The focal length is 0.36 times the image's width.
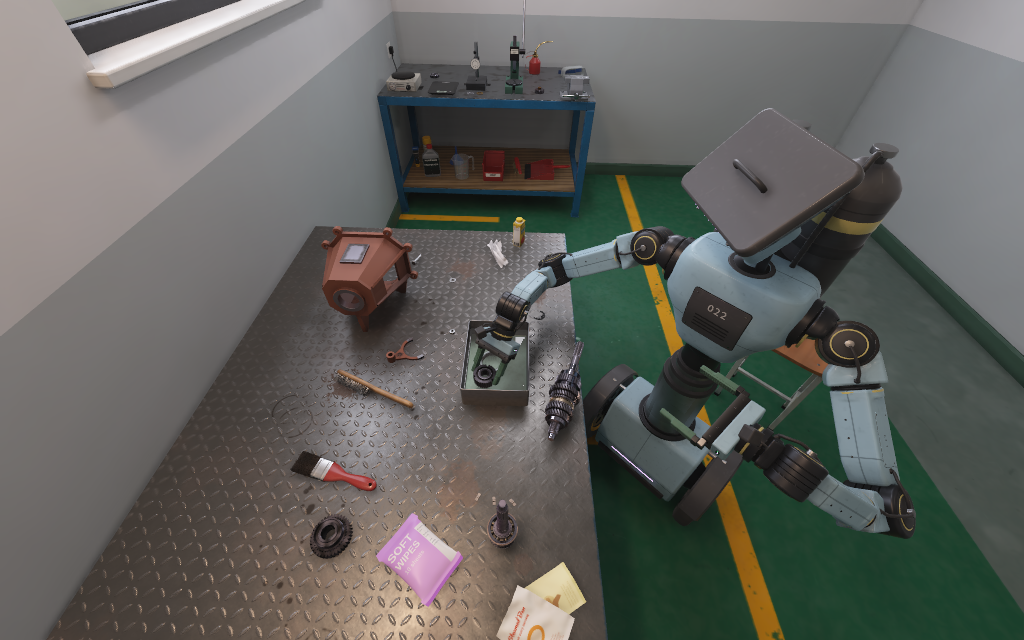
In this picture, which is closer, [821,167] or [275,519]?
[821,167]

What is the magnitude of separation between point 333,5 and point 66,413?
6.462 ft

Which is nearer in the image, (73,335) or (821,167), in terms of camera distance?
(821,167)

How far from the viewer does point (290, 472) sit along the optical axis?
1004 millimetres

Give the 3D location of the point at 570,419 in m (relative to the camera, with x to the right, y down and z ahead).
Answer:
(0.157, 0.267, 1.074)

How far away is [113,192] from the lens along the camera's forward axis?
0.885m

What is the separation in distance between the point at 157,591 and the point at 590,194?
10.443ft

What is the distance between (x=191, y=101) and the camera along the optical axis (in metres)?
1.086

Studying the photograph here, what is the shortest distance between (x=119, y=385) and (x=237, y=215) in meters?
0.605

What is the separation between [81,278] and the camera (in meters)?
0.826

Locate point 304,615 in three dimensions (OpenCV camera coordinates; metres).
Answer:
(-0.418, 0.595, 0.806)

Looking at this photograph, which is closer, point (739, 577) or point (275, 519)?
point (275, 519)

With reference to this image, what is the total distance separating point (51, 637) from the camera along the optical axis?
2.547 ft

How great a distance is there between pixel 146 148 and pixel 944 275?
147.57 inches

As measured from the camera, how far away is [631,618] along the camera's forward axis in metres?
1.329

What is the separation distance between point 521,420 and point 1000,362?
2708 millimetres

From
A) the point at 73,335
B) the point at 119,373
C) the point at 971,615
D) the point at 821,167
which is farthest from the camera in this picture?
the point at 971,615

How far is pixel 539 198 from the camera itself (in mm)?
3177

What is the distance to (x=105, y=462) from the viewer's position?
887mm

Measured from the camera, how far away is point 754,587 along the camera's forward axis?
139.5cm

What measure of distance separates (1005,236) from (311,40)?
3535mm

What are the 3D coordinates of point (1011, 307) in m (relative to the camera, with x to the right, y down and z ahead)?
(2.575, -0.064, 2.063)

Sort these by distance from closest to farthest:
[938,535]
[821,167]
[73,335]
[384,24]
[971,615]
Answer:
[821,167] < [73,335] < [971,615] < [938,535] < [384,24]
